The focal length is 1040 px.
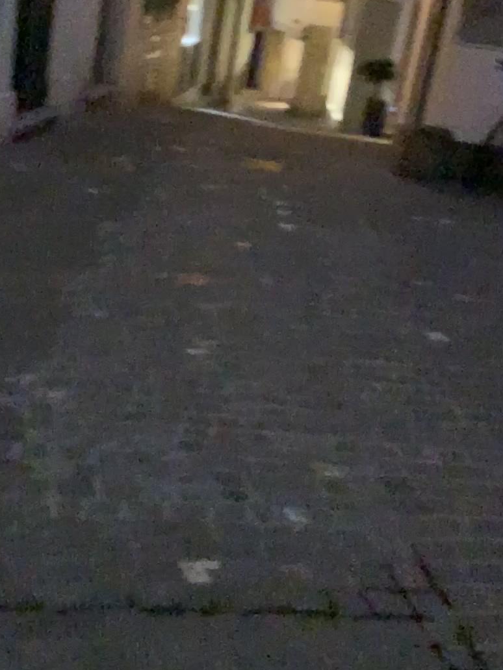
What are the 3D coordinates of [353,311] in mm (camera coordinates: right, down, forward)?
(463, -110, 4745)

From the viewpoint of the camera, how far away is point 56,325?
3.93m

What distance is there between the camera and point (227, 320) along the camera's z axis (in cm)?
434

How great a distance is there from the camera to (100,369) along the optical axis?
11.8 ft

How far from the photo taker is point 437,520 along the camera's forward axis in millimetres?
2994

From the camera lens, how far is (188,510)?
2.79m

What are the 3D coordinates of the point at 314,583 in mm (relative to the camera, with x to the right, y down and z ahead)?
(152, 597, 2577)

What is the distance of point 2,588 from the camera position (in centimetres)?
229

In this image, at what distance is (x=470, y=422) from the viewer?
12.1ft

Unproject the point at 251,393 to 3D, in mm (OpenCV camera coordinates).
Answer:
(0, 203, 3648)

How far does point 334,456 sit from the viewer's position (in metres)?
3.28

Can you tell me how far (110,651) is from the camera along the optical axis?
2.16 metres
